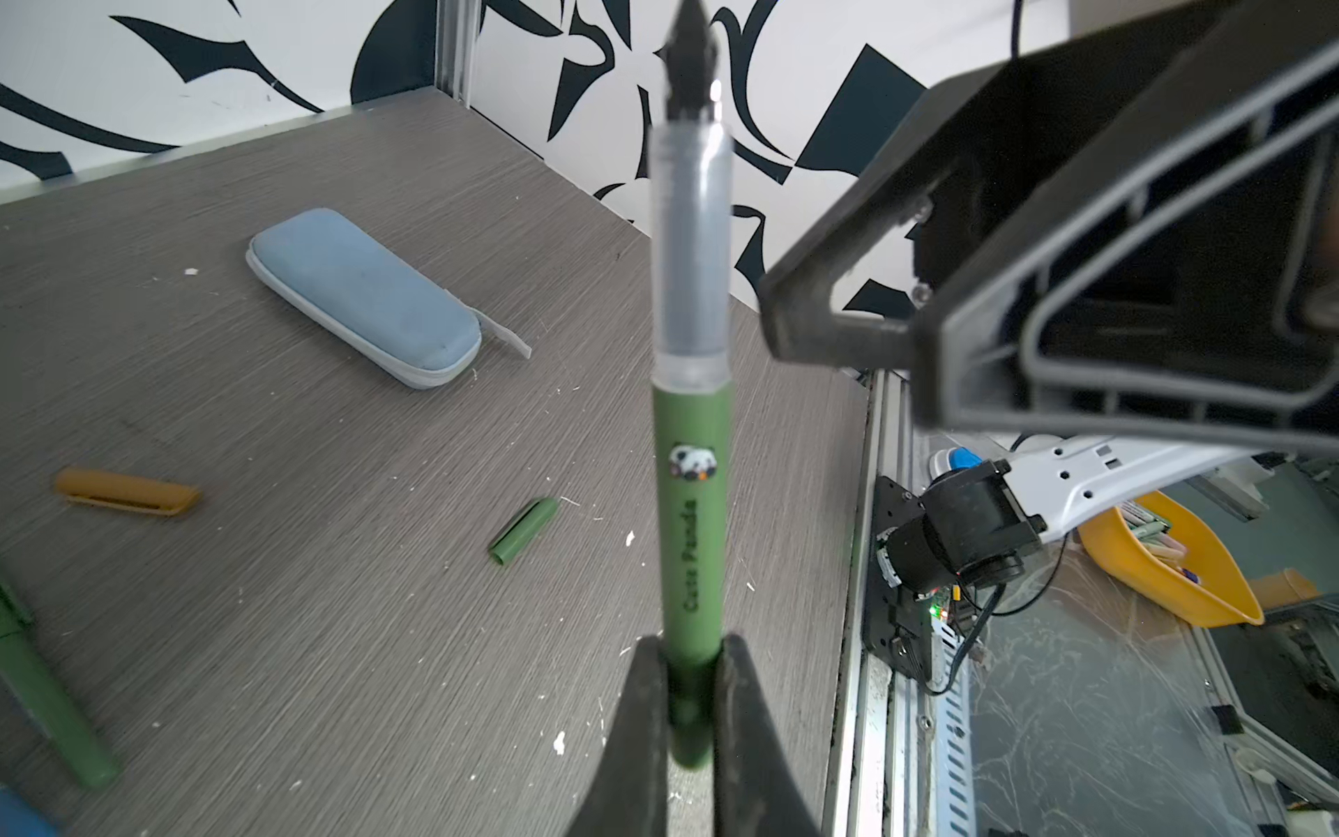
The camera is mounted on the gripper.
* **width of the blue case at pixel (314, 257):** 0.078 m.
* **real distance the green pen at pixel (690, 144) to the blue case at pixel (314, 257):** 0.428 m.
* **distance from camera to the blue case at pixel (314, 257):** 0.361 m.
